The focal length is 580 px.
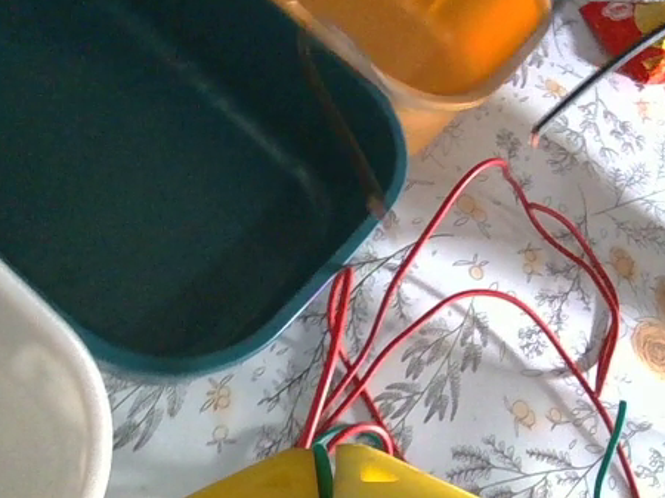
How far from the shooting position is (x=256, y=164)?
287mm

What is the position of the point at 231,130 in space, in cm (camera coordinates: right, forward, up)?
(-5.1, 29.1, 5.9)

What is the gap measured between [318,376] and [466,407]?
0.242 ft

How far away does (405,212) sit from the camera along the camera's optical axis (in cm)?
31.1

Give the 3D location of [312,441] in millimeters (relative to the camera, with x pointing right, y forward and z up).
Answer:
(-8, 236, -80)

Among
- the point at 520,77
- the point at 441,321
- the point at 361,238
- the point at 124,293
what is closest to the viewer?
the point at 361,238

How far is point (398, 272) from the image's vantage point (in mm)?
268

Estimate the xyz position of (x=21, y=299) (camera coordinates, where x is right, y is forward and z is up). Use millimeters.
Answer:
(-88, 160, -14)

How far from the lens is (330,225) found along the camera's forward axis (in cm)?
27.9

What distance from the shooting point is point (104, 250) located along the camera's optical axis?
0.797ft

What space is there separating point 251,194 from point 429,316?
0.103 metres

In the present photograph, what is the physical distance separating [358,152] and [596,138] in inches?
8.48

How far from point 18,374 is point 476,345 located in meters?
0.205

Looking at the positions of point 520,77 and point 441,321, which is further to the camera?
point 520,77

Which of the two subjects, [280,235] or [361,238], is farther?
[280,235]

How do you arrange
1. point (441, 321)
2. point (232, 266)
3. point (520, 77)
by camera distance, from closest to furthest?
point (232, 266)
point (441, 321)
point (520, 77)

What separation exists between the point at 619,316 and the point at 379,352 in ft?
0.491

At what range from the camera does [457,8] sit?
37.0 cm

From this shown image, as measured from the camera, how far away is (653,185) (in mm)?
392

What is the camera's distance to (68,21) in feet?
0.945

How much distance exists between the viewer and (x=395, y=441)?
251 mm

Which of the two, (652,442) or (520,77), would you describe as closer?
(652,442)

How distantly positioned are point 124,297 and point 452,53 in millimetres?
259
